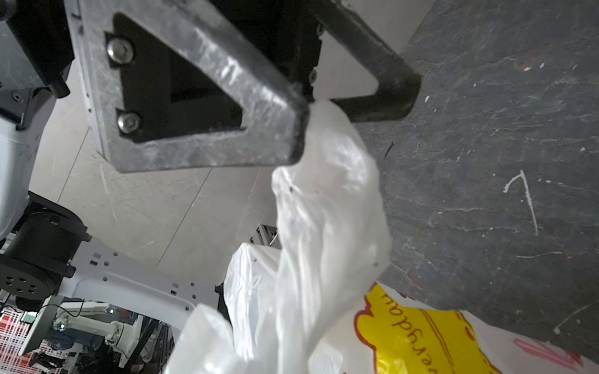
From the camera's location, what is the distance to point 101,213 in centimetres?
64.3

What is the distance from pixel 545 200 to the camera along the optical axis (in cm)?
32.6

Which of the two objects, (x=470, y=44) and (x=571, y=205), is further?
(x=470, y=44)

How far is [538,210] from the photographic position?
0.33 meters

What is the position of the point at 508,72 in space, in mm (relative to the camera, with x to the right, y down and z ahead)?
(243, -123, 427)

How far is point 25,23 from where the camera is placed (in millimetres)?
160

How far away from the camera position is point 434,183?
1.425 ft

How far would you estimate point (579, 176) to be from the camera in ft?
1.03

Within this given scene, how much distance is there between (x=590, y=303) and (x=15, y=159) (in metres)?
0.45

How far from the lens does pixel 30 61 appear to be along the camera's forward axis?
16.4 centimetres

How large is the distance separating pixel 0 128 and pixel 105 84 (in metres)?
0.18

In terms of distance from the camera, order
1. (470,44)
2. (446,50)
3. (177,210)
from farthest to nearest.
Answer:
(177,210)
(446,50)
(470,44)

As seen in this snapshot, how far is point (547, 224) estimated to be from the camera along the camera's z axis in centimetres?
31.5

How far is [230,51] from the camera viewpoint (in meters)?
0.08

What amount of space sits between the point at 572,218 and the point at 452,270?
106 mm

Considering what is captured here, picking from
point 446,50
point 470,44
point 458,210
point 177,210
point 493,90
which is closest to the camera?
point 458,210

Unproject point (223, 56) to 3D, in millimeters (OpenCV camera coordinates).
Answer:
(-19, -29, 79)

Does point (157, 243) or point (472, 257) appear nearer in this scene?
point (472, 257)

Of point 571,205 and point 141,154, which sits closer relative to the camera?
point 141,154

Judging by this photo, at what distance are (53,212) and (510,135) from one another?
52.5cm

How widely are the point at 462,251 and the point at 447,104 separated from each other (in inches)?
8.21

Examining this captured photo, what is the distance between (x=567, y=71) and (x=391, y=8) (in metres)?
0.39

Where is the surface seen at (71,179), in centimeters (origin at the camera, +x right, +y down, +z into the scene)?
(-46.3, -1.5, 60.2)
